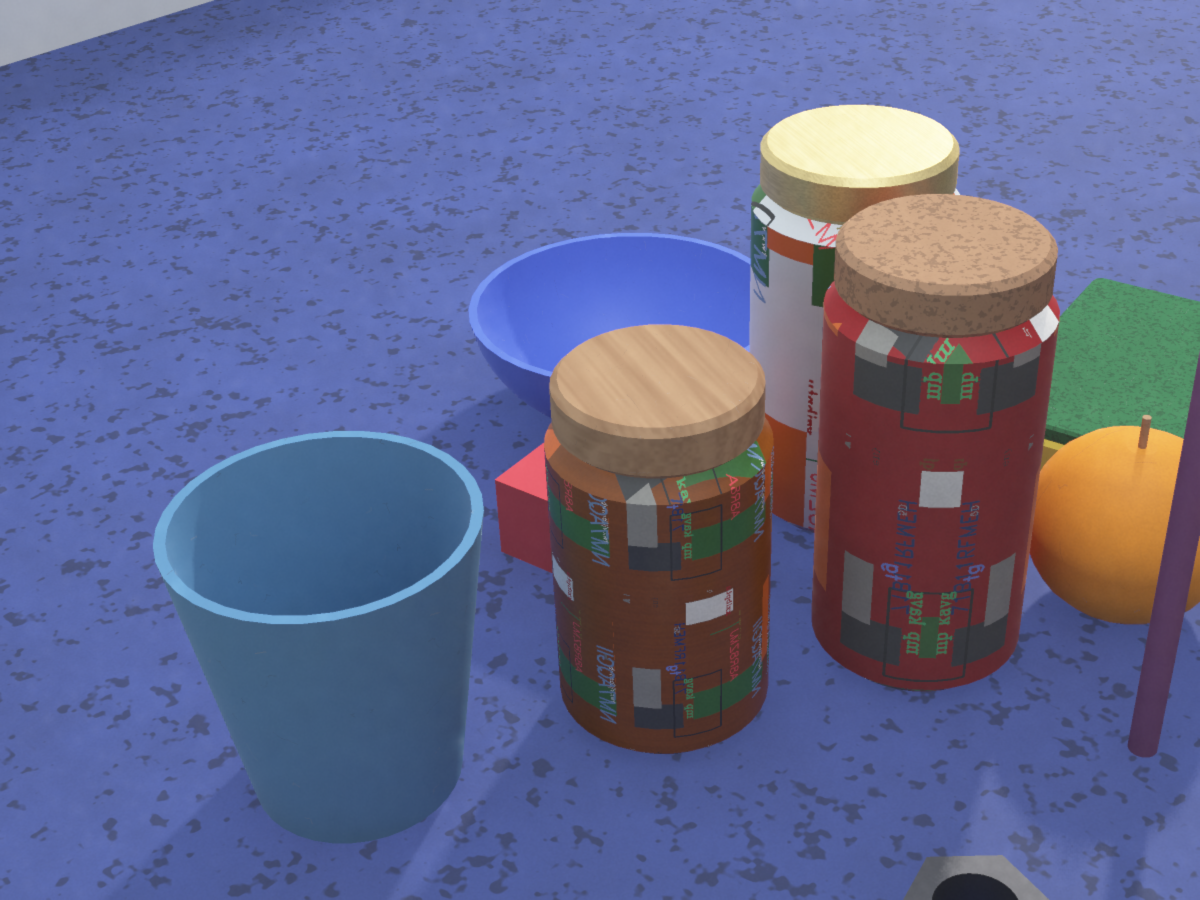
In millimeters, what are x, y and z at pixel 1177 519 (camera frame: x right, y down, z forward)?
(144, 17, 418)

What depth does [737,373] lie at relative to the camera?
42.7 centimetres

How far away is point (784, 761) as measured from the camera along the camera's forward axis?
465 mm

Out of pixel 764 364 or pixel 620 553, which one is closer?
pixel 620 553

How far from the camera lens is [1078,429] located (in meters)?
0.554

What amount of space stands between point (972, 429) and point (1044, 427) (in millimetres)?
32

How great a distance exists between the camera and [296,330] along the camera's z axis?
68.1 cm

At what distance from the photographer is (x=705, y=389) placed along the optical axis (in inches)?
16.58

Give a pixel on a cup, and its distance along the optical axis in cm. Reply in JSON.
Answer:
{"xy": [348, 679], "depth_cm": 40.3}

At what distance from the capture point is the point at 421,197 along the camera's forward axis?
0.784m

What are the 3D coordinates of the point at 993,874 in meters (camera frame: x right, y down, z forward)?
(0.095, 0.103, 0.406)

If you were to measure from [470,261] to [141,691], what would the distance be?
286 millimetres

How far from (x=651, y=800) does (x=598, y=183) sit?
402 mm

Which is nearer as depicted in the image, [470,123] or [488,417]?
[488,417]

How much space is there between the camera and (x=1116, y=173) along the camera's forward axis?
0.777 m

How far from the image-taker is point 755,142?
82.3 centimetres

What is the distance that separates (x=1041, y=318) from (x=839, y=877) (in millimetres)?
152

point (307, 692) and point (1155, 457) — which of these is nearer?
point (307, 692)
